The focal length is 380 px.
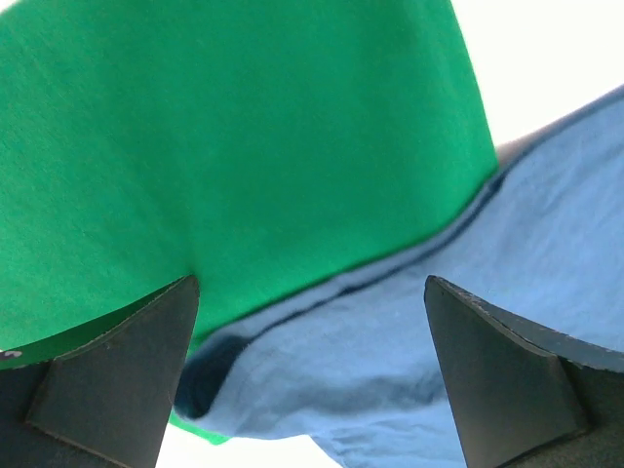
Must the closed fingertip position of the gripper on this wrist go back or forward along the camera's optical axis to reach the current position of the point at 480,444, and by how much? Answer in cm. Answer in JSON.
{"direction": "back", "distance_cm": 4.9}

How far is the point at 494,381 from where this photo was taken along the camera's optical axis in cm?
9.2

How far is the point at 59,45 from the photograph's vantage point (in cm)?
12.1

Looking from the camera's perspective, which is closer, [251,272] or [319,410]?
[251,272]

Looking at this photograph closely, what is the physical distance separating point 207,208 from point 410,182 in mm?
87

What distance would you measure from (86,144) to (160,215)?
1.46 inches

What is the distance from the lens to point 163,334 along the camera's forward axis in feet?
0.380

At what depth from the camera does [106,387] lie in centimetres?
8.5

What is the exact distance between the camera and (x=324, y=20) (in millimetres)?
128

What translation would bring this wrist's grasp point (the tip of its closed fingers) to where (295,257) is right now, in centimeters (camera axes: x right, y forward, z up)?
(-0.7, 2.7, 0.9)

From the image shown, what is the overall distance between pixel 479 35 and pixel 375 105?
0.167 ft

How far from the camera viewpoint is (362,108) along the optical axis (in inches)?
5.74

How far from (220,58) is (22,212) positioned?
98 millimetres

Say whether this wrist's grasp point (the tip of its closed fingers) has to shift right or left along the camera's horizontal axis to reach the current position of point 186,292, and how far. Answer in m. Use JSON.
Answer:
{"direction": "left", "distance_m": 0.044}

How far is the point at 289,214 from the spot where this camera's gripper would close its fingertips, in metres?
0.033

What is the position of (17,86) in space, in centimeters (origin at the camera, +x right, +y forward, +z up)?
(-9.9, 12.6, 5.1)

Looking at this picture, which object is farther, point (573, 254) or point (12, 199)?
point (573, 254)

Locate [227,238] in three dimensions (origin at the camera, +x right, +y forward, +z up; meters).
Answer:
(-0.038, 0.166, 0.001)

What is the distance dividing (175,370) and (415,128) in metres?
0.126

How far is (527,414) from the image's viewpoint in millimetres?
77

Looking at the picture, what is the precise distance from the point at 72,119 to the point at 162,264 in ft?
0.218

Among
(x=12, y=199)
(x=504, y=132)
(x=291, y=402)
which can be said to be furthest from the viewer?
(x=291, y=402)

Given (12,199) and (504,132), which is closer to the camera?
(12,199)

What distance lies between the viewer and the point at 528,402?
0.077 m

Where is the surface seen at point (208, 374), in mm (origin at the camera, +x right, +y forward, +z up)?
(-54, 193, -68)

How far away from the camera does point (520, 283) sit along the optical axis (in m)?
0.214

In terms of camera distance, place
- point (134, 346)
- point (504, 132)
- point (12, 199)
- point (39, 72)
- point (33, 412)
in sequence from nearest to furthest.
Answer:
point (33, 412) < point (134, 346) < point (39, 72) < point (12, 199) < point (504, 132)
